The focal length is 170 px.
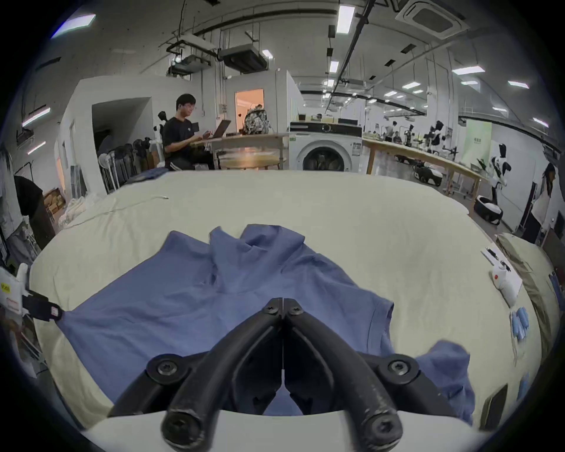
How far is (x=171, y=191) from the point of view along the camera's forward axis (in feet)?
1.990

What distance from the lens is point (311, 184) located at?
632mm

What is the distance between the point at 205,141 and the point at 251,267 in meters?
1.560

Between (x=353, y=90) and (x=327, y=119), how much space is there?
6.376 ft

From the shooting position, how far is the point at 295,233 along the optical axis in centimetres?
32.3

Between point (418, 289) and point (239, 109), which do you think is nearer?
point (418, 289)

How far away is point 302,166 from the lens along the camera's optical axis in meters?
1.336

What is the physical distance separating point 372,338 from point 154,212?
654 millimetres

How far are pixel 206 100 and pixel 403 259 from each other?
680.6 cm

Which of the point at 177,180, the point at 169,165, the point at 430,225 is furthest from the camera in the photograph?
the point at 169,165

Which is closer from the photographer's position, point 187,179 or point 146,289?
point 146,289

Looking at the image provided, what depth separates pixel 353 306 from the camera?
0.206 meters

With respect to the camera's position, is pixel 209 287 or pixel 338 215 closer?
pixel 209 287

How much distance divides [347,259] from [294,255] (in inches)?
3.97

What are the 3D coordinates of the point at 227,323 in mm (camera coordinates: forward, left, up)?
(195, 75, -132)

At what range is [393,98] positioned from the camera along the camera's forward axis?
4.903 meters

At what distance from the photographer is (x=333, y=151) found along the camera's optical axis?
3.961 ft

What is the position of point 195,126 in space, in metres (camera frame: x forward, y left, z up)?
(4.503, 2.932, 3.336)

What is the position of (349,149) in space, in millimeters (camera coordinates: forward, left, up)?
(1158, -525, 604)

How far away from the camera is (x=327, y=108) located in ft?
20.143

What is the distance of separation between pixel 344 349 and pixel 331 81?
861.1 centimetres

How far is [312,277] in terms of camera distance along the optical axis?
0.836 ft

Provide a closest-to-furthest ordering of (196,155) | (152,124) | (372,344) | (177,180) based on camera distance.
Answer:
(372,344) → (177,180) → (196,155) → (152,124)
